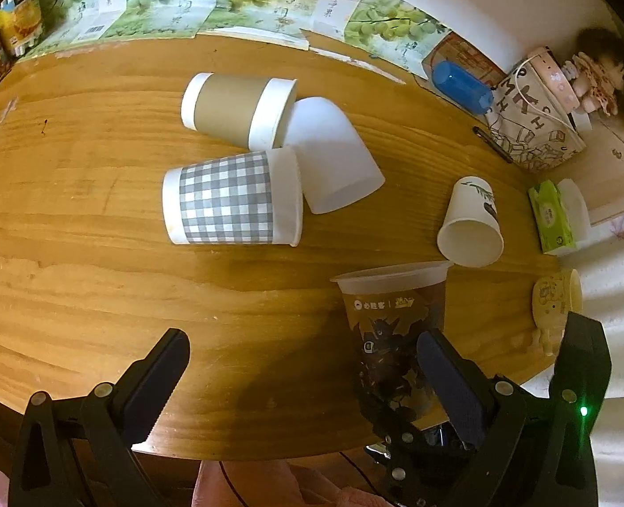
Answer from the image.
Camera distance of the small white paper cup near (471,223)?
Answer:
223 mm
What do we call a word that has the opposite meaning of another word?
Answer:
A word with the opposite meaning is called an antonym.
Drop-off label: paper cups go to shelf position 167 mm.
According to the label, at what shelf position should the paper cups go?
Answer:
167 mm
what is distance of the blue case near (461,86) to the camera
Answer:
337 mm
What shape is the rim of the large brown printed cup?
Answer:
Its rim is round.
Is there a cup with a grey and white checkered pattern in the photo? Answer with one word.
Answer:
Yes
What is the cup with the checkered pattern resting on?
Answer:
It is resting on the wooden table.
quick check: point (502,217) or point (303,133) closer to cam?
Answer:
point (303,133)
